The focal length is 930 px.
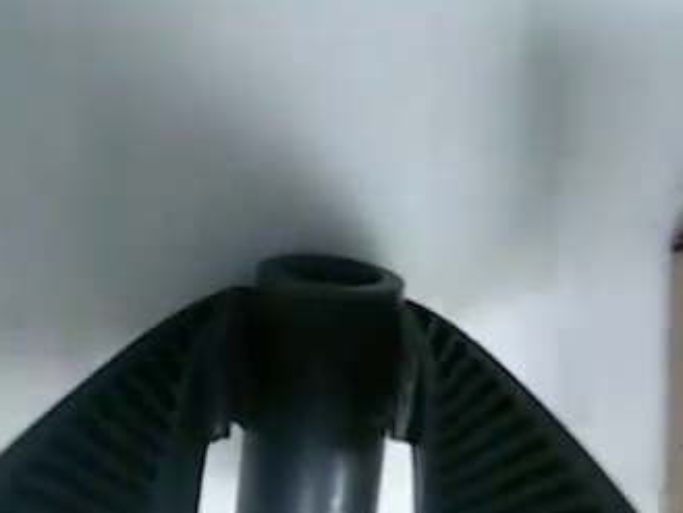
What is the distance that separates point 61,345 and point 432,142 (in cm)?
6.9

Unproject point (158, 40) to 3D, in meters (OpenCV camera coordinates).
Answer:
(-0.028, -0.033, 0.141)

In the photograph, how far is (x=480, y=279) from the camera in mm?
164

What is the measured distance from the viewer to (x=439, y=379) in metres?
0.117

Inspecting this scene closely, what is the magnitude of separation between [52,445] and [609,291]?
0.341 feet

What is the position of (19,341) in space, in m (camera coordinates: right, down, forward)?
(-0.052, 0.014, 0.153)

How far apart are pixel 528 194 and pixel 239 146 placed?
5.0 centimetres

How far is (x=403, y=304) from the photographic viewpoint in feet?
0.448

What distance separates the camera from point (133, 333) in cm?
15.5

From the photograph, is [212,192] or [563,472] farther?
[212,192]

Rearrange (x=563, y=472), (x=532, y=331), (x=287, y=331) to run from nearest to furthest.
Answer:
1. (x=563, y=472)
2. (x=287, y=331)
3. (x=532, y=331)

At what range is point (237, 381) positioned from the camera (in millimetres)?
134

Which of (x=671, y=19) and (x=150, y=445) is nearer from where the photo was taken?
(x=150, y=445)

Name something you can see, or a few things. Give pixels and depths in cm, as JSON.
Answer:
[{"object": "black sleeve", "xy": [320, 414], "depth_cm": 13.0}]

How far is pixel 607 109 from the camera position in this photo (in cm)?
15.7

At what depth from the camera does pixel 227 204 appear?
15.1 centimetres

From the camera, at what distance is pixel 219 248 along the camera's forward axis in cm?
15.3

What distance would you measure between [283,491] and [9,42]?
7.7 cm
